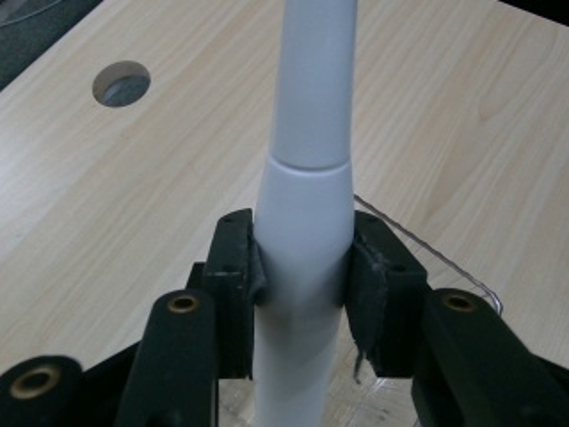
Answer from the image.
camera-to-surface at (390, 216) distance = 271 mm
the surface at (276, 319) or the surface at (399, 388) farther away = the surface at (399, 388)
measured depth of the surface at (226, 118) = 300 mm
